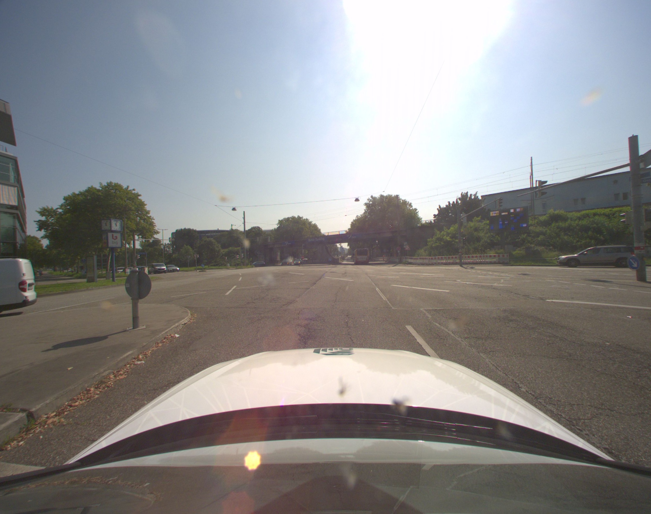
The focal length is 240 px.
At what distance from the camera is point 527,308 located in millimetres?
6434

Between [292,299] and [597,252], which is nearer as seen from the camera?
[292,299]

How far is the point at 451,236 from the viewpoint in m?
35.8

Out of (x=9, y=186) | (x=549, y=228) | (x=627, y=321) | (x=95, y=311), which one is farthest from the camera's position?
(x=9, y=186)

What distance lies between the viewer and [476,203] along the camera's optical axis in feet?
178

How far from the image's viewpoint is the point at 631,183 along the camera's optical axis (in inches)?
1774

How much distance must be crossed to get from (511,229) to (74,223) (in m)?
61.2

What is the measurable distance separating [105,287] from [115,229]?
631 cm

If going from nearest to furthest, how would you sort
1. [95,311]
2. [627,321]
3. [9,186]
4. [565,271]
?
[627,321] < [95,311] < [565,271] < [9,186]

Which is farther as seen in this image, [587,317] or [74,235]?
[74,235]

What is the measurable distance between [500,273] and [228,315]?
1698 cm

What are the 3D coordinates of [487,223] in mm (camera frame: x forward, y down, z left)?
(36016, -4711, -23320)

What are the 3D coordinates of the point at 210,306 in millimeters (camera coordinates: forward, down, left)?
(7984, 1647, 3936)

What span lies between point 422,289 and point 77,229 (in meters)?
51.1

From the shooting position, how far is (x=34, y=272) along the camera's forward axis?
8.17m

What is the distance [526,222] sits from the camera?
93.4ft

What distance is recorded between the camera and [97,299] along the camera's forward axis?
11.2 metres

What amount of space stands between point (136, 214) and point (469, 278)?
5451 cm

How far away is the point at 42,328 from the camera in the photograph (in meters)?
5.12

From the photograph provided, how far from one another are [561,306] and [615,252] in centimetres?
1872

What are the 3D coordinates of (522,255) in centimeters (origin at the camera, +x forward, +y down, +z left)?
(2691, -2, -2130)

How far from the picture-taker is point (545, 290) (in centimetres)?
912

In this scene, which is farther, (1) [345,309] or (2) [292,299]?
(2) [292,299]
